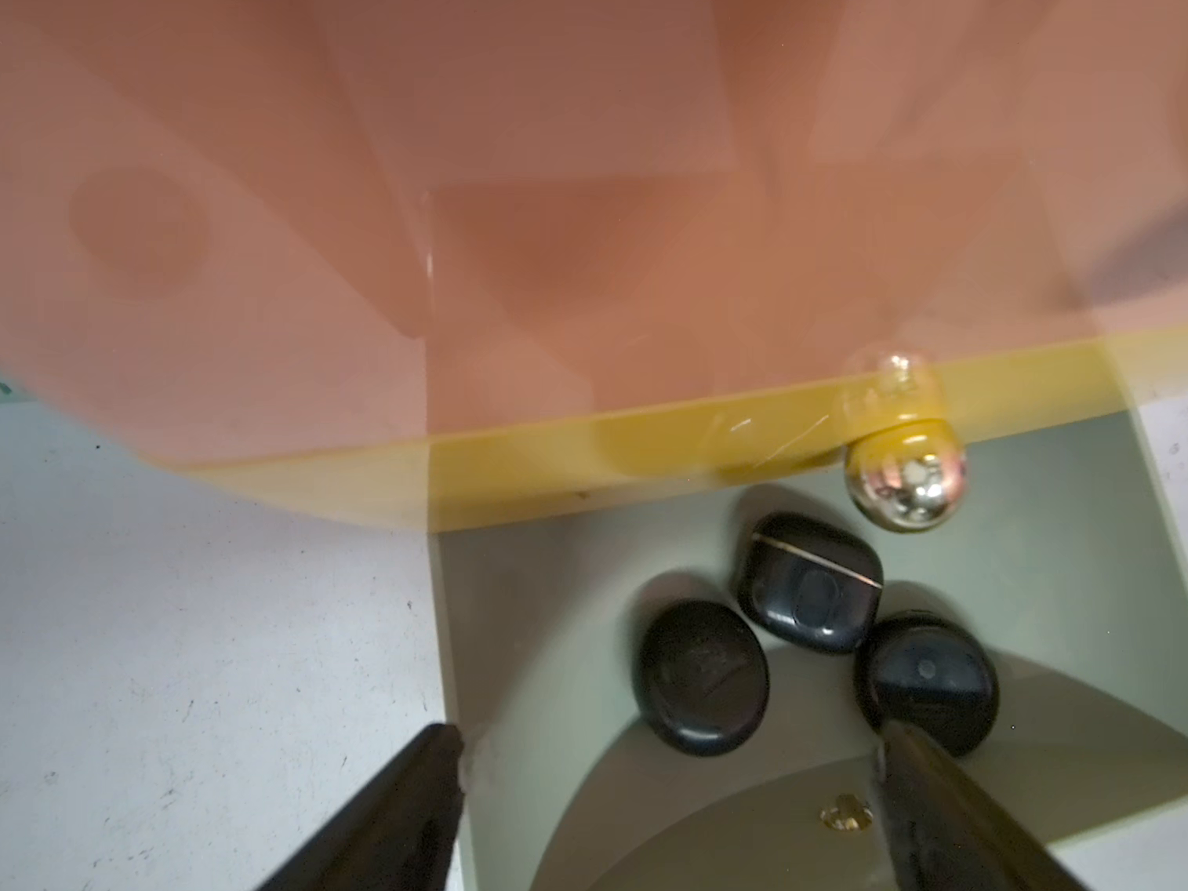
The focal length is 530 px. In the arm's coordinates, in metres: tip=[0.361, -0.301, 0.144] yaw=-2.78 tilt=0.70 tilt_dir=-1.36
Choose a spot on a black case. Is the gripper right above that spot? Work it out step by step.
Black case: pixel (814, 576)
Going straight down, the gripper lands at: (634, 667)
Gap right in the image ~ 0.067 m
Gap up in the image ~ 0.031 m
Image right, in the arm's axes = (cos(yaw), sin(yaw)) = (cos(-2.78), sin(-2.78)) = (-0.935, -0.354)
Image up, in the arm's axes = (-sin(yaw), cos(yaw)) = (0.354, -0.935)
Move = gap right * image right + gap up * image up = 0.067 * (-0.935, -0.354) + 0.031 * (0.354, -0.935) = (-0.052, -0.053) m
Goal = tip + move = (0.361, -0.301) + (-0.052, -0.053) = (0.309, -0.354) m
Length of the move = sqrt((-0.052)**2 + (-0.053)**2) = 0.074 m
Lined up (within 0.02 m)? 0.074 >= 0.02, so no
